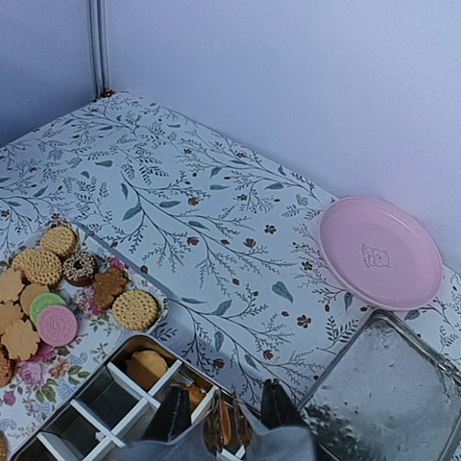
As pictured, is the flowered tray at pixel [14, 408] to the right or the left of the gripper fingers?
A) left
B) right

A)

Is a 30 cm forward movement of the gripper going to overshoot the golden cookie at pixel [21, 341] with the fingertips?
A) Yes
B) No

A)

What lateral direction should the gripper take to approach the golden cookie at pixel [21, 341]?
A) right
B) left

B)

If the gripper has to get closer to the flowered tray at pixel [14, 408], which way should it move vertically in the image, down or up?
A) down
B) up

A)

